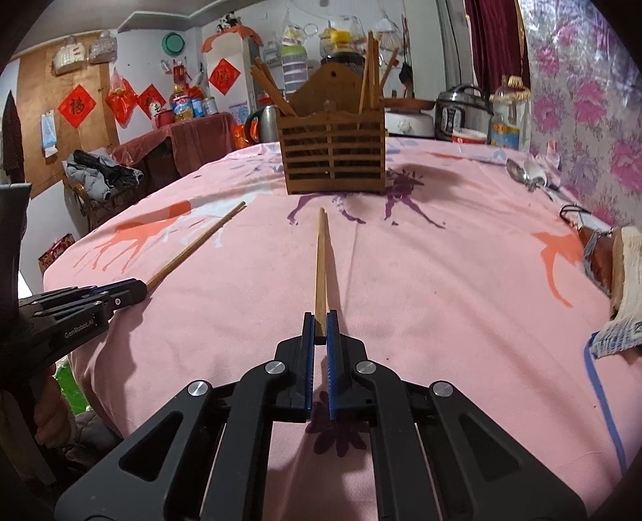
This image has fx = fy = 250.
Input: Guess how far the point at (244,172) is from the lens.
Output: approximately 515 millimeters
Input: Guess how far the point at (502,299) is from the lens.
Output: approximately 142 millimeters
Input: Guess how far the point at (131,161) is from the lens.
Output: approximately 1471 millimeters
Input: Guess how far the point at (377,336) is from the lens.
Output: approximately 136 millimeters
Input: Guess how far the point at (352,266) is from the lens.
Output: approximately 196 millimeters
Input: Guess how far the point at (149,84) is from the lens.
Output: approximately 1736 millimeters
